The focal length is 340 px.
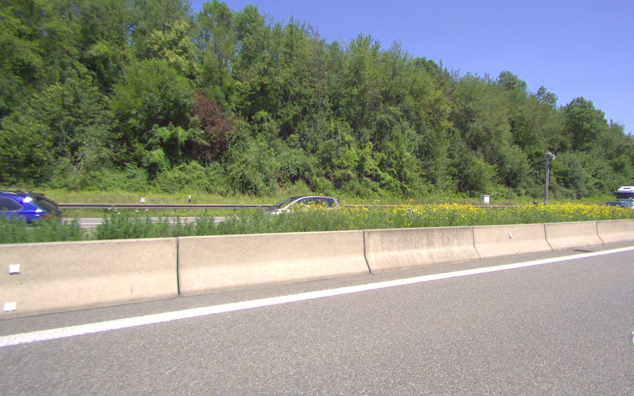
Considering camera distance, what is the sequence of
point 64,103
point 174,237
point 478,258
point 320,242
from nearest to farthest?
point 174,237, point 320,242, point 478,258, point 64,103

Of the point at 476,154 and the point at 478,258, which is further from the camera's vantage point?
the point at 476,154

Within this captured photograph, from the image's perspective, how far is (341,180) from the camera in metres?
41.1

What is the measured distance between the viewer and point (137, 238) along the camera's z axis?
4826 mm

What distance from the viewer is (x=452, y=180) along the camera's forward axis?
51.0 metres

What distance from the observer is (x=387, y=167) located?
143 ft

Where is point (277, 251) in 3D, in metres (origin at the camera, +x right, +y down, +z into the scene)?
(-0.69, 0.89, 5.90)

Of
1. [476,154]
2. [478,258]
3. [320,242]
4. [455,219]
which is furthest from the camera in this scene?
[476,154]

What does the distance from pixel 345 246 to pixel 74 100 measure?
31962 mm

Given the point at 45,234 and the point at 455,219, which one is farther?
the point at 455,219

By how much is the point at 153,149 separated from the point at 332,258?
28.2 meters

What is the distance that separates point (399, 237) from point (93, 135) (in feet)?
122

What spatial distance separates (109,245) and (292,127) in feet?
150

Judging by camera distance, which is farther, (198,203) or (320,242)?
(198,203)

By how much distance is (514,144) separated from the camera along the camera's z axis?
6687 centimetres

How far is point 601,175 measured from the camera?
73261 millimetres

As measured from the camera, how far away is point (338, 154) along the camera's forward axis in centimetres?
4227

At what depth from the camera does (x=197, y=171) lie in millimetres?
32087

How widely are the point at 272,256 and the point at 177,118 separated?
3027 centimetres

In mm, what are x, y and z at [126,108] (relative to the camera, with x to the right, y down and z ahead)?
(-15931, -7229, 28592)

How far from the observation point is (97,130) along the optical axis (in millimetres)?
29060

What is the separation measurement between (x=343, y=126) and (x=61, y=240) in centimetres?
4211

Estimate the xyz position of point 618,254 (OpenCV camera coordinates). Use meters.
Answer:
(8.41, 1.51, 9.53)
